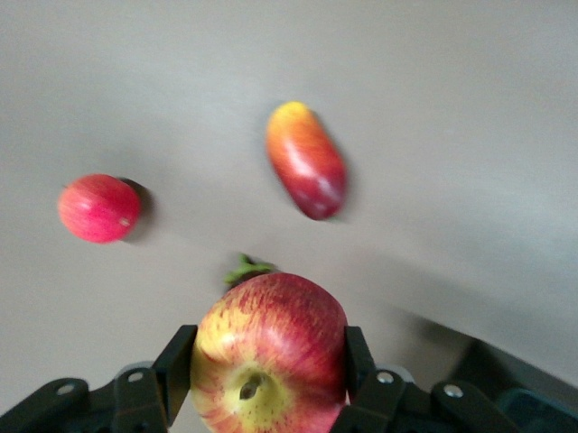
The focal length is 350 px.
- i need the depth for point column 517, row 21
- ~33.0 cm
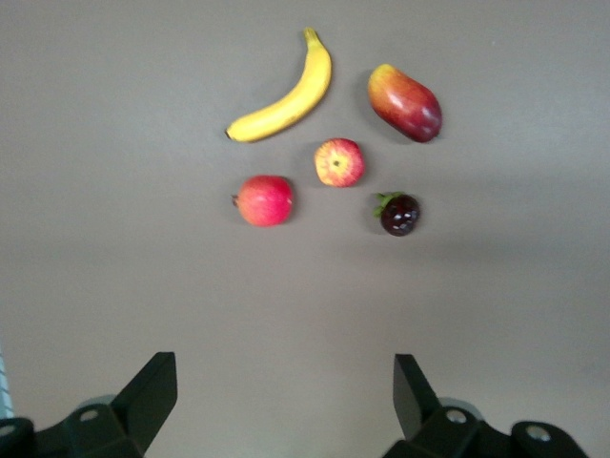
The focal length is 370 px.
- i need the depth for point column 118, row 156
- ~58.9 cm
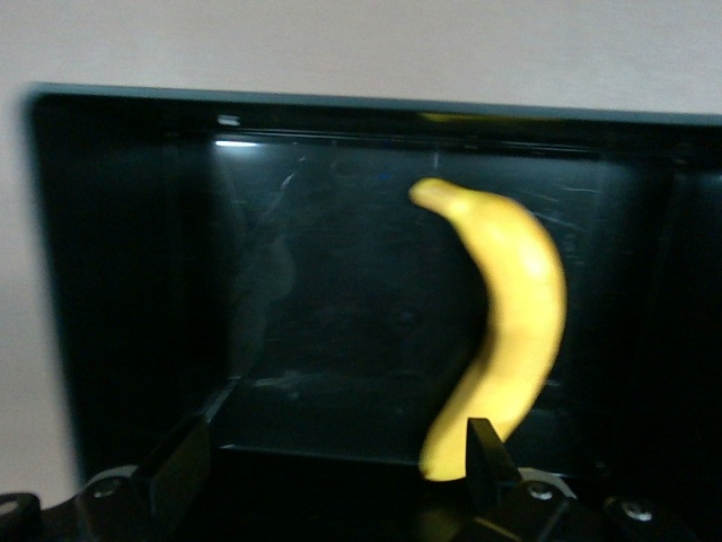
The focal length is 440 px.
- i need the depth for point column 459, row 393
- ~26.7 cm
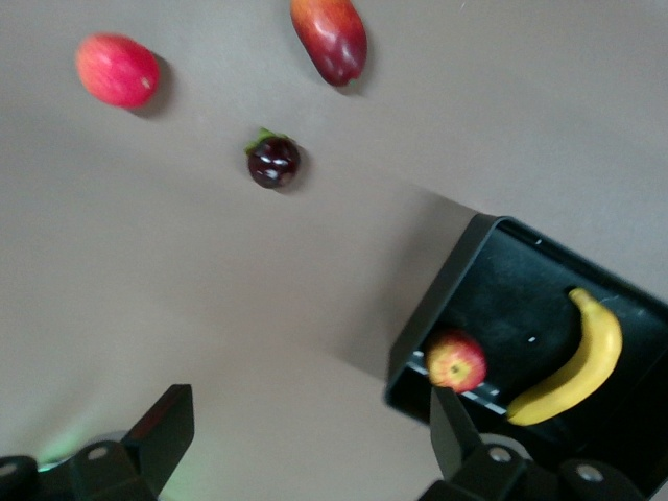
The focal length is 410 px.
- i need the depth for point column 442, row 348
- ~47.0 cm
